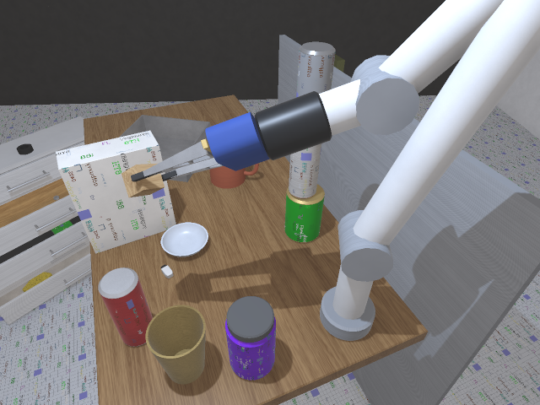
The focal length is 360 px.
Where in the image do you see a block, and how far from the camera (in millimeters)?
[143, 184], 437 millimeters

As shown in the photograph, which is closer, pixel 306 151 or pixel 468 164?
pixel 306 151

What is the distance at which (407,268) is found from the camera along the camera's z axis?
90.2 centimetres

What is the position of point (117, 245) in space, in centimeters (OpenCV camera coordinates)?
(-30.7, 8.8, 73.2)

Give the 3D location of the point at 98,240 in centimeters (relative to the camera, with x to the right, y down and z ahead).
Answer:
(-33.3, 7.4, 70.3)

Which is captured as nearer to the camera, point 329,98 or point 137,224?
point 329,98

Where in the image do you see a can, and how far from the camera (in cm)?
(126, 305), 50.1 cm

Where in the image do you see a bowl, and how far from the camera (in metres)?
(184, 239), 0.746 metres

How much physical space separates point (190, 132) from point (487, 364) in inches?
55.25

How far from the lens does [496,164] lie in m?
2.471

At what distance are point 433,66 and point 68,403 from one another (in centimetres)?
152.9

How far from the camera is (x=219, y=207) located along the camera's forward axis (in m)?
0.828

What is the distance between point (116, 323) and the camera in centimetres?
53.1

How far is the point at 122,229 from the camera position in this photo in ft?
2.348

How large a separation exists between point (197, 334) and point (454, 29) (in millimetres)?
489

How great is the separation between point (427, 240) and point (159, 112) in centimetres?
89.5

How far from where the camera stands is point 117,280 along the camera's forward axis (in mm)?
503

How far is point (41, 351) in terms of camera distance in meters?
1.431

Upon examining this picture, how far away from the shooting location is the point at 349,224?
49.5cm

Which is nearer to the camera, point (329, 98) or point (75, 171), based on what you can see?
point (329, 98)

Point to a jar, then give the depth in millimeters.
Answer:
(251, 337), 458 millimeters
